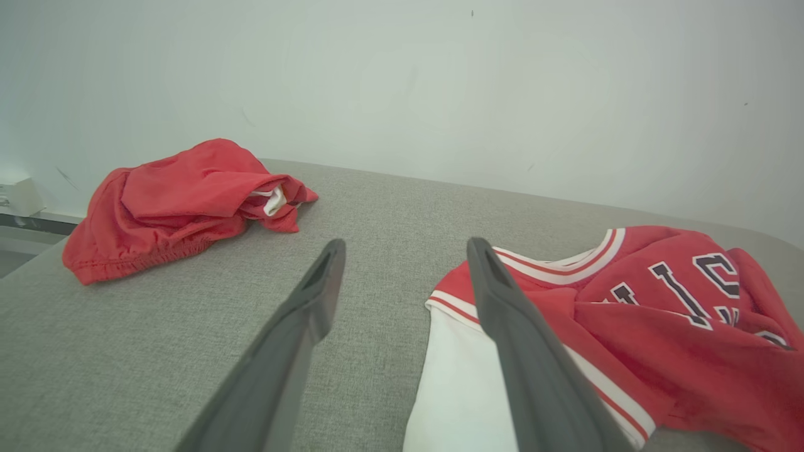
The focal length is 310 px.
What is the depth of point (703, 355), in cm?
18.3
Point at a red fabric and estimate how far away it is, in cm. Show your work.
Pixel: (171, 204)
Opposite edges: (72, 233), (289, 176)
Size in the image = √((289 − 72)² + (233 − 176)²) = 224 px
Actual size ≈ 18.1 cm
Depth = focal length × actual size / size in the image = 310 × 18.1 / 224 = 25.0 cm
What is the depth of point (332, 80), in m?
0.558
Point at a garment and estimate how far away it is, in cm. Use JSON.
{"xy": [668, 374], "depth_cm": 18.6}
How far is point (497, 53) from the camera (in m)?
0.529
